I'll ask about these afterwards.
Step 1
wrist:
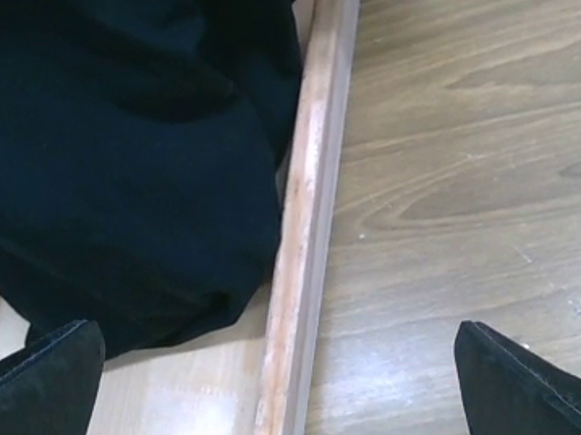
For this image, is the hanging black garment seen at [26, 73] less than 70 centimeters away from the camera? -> Yes.
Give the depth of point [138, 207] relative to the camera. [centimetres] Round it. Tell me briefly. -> About 30 centimeters.
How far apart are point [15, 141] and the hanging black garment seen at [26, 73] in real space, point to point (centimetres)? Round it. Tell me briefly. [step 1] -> It comes to 3 centimeters.
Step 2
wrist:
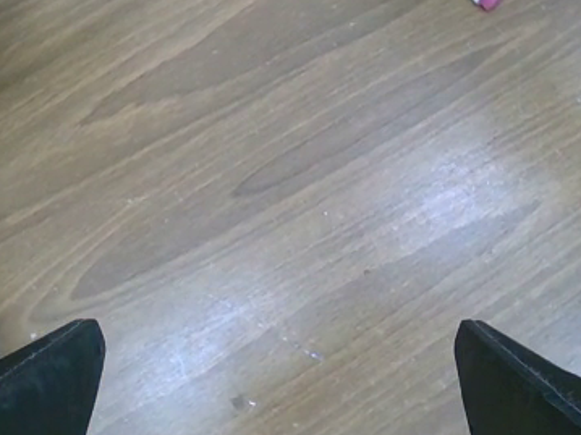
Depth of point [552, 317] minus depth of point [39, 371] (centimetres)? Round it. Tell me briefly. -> 19 centimeters more distance.
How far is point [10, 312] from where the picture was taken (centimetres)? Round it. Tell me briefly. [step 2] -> I'd say 32 centimeters.
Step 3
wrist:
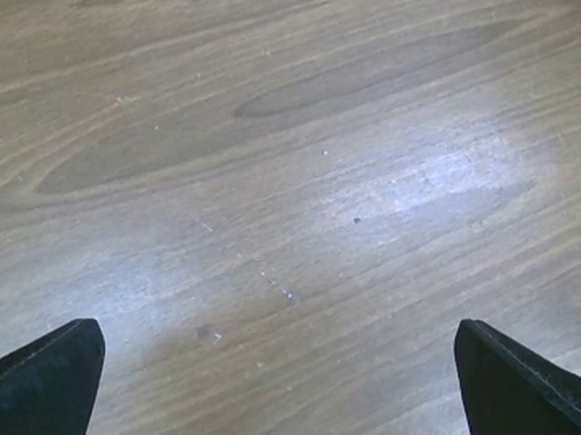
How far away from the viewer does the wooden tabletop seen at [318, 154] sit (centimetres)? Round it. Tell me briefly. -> The wooden tabletop seen at [318, 154] sits about 31 centimeters away.
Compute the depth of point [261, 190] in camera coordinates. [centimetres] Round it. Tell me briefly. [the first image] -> That's 34 centimeters.
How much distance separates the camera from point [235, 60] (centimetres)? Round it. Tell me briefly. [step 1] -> 36 centimeters.
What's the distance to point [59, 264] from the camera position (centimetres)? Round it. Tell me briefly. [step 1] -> 29 centimeters from the camera.
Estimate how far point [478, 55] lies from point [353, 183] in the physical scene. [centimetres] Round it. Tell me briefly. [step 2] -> Close to 9 centimeters.
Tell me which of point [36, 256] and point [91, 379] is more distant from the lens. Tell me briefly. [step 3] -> My answer is point [36, 256].
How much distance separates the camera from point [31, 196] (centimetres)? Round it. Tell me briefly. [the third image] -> Its depth is about 29 centimeters.
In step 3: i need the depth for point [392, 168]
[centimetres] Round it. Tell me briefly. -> About 31 centimeters.
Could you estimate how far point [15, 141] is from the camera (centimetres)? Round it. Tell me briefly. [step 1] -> About 27 centimeters from the camera.
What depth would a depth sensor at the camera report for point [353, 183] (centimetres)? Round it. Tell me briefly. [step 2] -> 32 centimeters from the camera.
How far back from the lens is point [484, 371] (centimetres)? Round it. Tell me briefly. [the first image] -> 13 centimeters from the camera.
